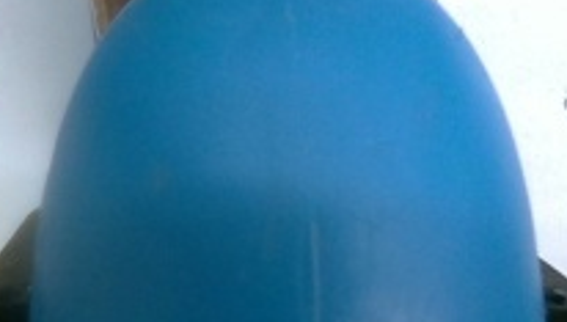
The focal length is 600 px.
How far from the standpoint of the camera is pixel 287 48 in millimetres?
73

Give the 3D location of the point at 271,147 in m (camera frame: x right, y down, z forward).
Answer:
(-0.002, -0.001, 0.067)

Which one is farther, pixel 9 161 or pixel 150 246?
pixel 9 161

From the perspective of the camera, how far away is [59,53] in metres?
0.39

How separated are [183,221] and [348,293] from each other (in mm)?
19

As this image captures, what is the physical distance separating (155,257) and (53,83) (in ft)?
1.19

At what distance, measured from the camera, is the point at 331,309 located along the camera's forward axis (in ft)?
0.20

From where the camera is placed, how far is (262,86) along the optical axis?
0.07 metres

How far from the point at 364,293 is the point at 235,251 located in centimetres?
1.4

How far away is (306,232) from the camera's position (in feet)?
0.21

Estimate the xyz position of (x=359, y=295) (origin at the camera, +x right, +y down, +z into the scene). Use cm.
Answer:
(0.8, 1.4, 6.3)

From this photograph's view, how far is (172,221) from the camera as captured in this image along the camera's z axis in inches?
2.51

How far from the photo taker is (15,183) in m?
0.40

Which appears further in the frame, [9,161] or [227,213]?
[9,161]

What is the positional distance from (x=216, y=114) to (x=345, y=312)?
26 mm

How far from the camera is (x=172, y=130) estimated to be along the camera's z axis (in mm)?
68

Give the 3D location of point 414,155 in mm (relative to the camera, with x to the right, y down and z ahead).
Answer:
(14, 0, 71)

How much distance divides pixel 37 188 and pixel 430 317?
389mm

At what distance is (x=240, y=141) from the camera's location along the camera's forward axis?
0.220 feet
